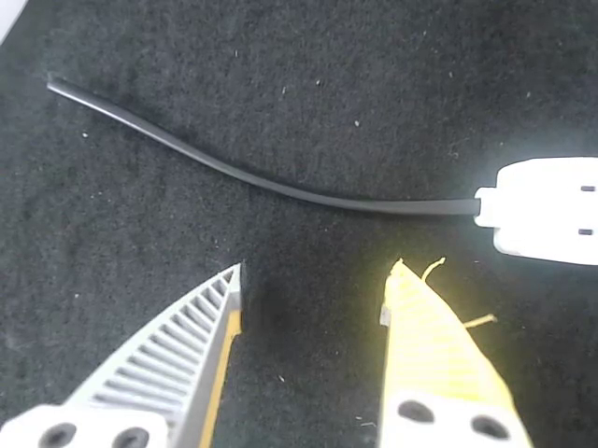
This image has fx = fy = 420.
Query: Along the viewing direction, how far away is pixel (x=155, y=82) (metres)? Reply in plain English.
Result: In camera coordinates, pixel (x=155, y=82) has a depth of 0.134 metres.
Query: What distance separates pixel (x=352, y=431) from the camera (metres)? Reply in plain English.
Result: In camera coordinates, pixel (x=352, y=431) has a depth of 0.132 metres.
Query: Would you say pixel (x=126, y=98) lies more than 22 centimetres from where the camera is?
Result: No.
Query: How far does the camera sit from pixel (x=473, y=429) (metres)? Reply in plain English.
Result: The distance from the camera to pixel (x=473, y=429) is 0.071 metres.
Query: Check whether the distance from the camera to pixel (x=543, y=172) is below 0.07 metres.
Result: No.
